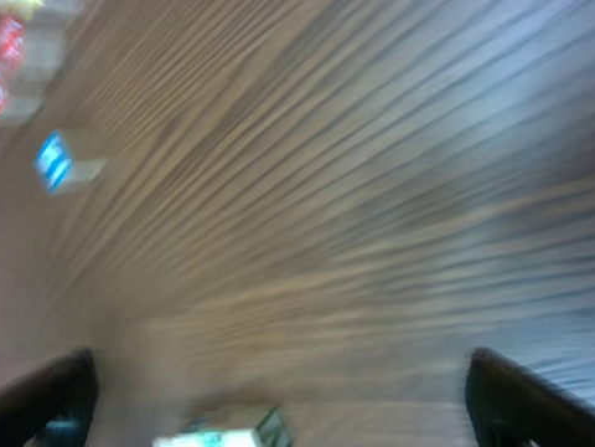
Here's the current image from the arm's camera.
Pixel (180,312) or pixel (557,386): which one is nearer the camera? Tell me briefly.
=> Pixel (557,386).
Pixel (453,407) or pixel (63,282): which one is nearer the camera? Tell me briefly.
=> Pixel (453,407).
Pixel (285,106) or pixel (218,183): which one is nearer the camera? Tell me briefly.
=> Pixel (285,106).
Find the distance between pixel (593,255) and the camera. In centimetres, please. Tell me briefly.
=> Somewhere near 15.9 cm.
